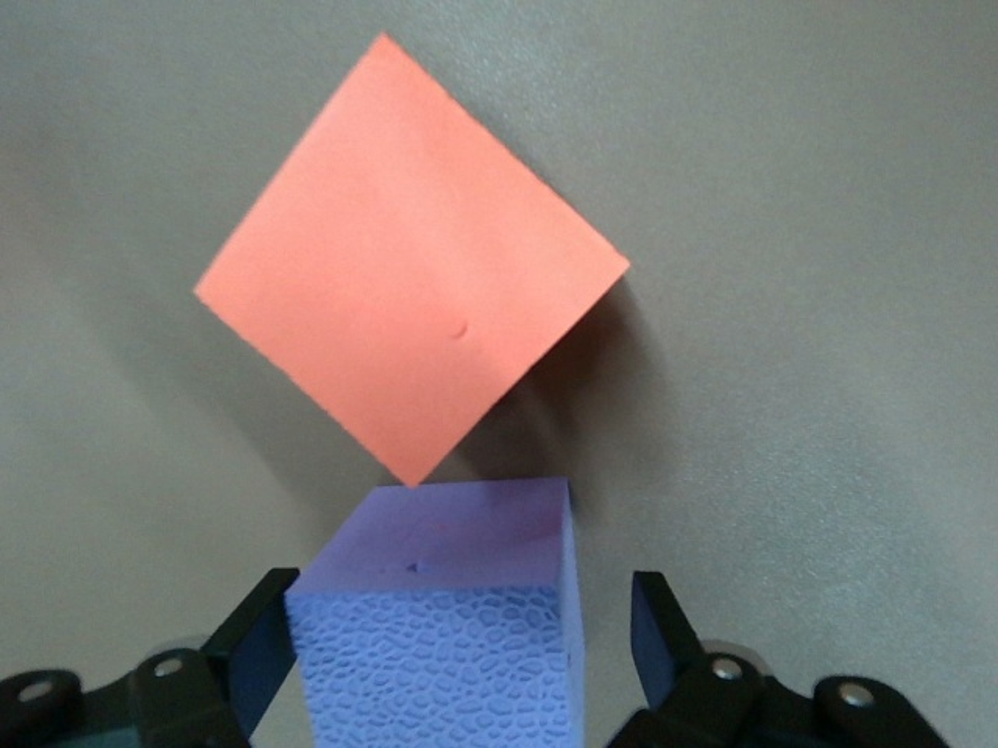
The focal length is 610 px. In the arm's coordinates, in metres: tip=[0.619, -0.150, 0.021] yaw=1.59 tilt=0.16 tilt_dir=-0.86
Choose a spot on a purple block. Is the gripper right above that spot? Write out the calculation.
Purple block: pixel (434, 614)
Where the gripper would land: (466, 609)
Error right in the picture ~ 0.000 m
Error up in the picture ~ 0.020 m
Picture right, in the arm's axes = (cos(yaw), sin(yaw)) = (cos(1.59), sin(1.59)) = (-0.019, 1.000)
Picture up, in the arm's axes = (-sin(yaw), cos(yaw)) = (-1.000, -0.019)
Move = error right * picture right + error up * picture up = 0.000 * (-0.019, 1.000) + 0.020 * (-1.000, -0.019) = (-0.020, 0.000) m
Target = tip + move = (0.619, -0.150) + (-0.020, 0.000) = (0.599, -0.150) m
Distance to move = sqrt((-0.020)**2 + 0.000**2) = 0.02000 m
Lined up (within 0.02 m)? 0.02000 >= 0.02, so no
